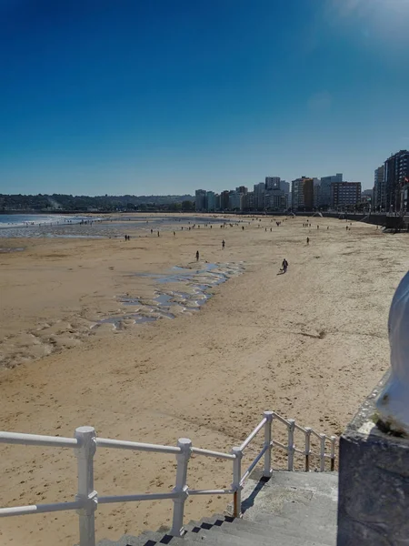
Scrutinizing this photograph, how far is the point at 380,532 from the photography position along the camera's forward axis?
1.44 m

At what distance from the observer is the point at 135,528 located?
17.6 feet

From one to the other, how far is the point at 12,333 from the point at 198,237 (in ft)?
158

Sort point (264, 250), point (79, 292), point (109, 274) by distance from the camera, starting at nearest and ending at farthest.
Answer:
point (79, 292) < point (109, 274) < point (264, 250)

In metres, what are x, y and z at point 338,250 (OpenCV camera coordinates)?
(13.70, -2.28, 43.78)

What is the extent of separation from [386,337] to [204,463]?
952cm

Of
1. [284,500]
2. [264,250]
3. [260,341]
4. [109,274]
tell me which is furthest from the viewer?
[264,250]

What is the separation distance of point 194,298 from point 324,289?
23.8 feet

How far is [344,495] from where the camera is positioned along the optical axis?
148 cm

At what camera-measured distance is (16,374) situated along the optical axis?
11.6 meters

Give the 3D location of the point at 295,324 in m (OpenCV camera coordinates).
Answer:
(3.52, 1.98, 16.52)

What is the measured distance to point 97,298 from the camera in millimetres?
21203

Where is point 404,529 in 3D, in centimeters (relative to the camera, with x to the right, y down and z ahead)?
(65, 84, 140)

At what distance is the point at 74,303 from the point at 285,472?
1650 centimetres

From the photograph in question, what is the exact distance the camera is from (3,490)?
253 inches

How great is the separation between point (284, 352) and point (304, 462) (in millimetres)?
6045

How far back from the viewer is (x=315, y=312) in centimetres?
1838

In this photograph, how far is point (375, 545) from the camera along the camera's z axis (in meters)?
1.44

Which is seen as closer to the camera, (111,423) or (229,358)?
(111,423)

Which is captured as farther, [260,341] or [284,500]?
[260,341]

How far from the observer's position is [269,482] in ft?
16.1

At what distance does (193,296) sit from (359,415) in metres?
20.5
